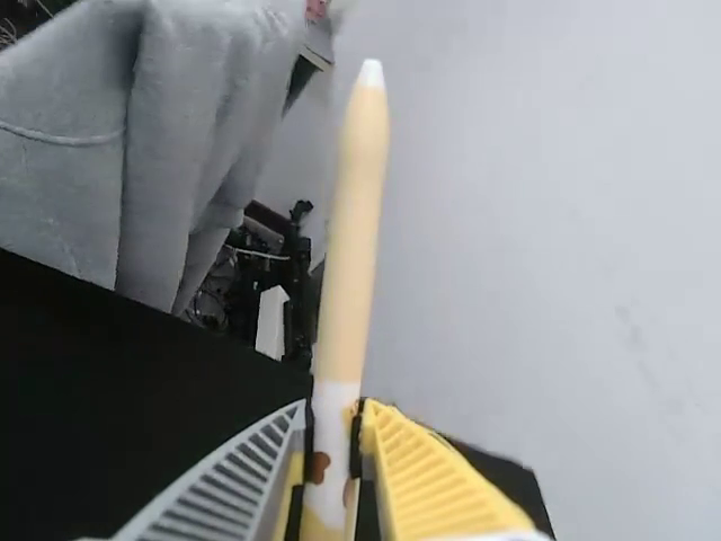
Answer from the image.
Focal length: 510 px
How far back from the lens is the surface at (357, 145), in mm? ~119mm
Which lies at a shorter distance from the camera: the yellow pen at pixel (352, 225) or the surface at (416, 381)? the yellow pen at pixel (352, 225)
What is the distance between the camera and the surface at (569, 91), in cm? ~81.5cm
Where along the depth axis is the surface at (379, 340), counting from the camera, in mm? ~950mm
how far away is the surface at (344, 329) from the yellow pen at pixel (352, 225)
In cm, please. ~2.5cm
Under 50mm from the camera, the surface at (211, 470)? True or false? false
